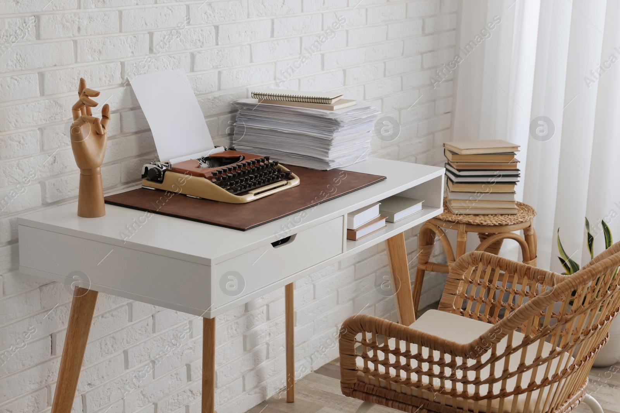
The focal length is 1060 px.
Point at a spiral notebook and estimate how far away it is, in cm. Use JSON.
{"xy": [297, 96], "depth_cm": 251.5}
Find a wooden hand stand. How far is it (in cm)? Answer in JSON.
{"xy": [89, 150], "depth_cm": 209.5}
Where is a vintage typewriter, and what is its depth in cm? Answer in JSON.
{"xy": [198, 148], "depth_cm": 245.2}
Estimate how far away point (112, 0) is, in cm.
228.6
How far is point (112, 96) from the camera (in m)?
2.34
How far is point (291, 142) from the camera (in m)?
2.53
